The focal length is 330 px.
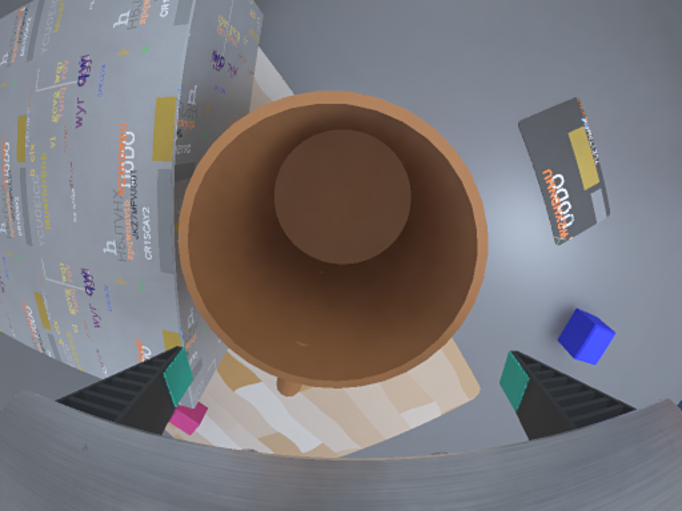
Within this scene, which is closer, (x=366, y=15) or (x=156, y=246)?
(x=156, y=246)

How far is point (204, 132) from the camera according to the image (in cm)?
11.7

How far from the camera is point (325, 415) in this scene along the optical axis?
0.770ft

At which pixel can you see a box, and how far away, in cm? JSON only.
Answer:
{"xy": [112, 172], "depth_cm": 10.0}

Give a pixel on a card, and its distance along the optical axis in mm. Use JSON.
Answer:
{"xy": [566, 168], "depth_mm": 168}

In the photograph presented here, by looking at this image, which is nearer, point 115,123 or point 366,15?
point 115,123

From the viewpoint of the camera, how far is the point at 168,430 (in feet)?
0.838

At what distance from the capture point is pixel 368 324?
12.1 centimetres

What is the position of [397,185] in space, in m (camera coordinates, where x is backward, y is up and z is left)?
(-0.174, 0.038, -0.031)

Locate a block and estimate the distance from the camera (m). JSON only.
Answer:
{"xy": [585, 337], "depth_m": 0.179}

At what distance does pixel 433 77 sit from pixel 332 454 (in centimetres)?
29.4

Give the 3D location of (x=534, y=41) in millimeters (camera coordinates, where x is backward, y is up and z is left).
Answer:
(-145, 130, -118)

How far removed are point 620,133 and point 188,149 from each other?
0.258 m

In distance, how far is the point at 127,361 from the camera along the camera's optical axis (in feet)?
0.420

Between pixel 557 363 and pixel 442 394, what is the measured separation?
10.1cm

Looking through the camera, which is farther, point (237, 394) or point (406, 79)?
point (237, 394)

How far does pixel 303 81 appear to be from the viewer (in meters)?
0.162

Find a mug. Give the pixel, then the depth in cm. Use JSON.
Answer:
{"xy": [332, 240], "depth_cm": 18.5}

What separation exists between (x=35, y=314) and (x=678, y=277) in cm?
49.0

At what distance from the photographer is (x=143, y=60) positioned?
0.087m

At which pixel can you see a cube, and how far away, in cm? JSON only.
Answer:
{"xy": [188, 417], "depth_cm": 21.7}

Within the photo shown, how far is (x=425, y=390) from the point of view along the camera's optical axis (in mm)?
223
